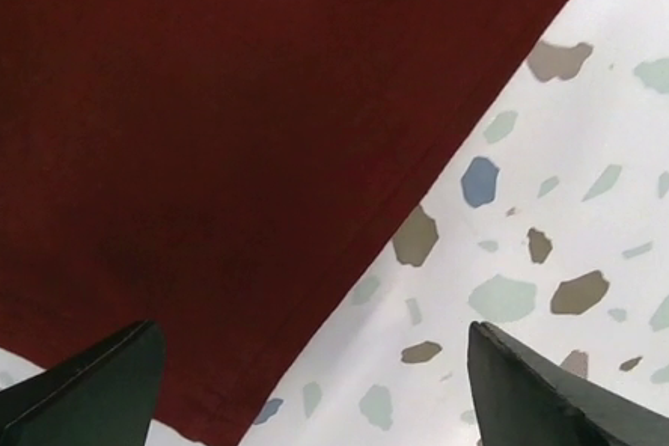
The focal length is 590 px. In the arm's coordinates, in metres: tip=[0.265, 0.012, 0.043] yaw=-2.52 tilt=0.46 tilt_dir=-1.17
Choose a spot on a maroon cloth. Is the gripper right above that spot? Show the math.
Maroon cloth: at (166, 95)
Going straight down, the gripper lands at: (305, 271)
Error right in the picture ≈ -0.037 m
Error up in the picture ≈ 0.053 m
Picture right, in the arm's axes = (cos(yaw), sin(yaw)) = (cos(-2.52), sin(-2.52)) = (-0.813, -0.582)
Picture up, in the arm's axes = (-sin(yaw), cos(yaw)) = (0.582, -0.813)
Move = error right · picture right + error up · picture up = -0.037 · (-0.813, -0.582) + 0.053 · (0.582, -0.813) = (0.061, -0.022) m
Goal = tip + move = (0.265, 0.012) + (0.061, -0.022) = (0.326, -0.010) m
Length of the move = √(0.061² + (-0.022)²) = 0.065 m
Lined up (within 0.02 m)? 0.065 ≥ 0.02, so no
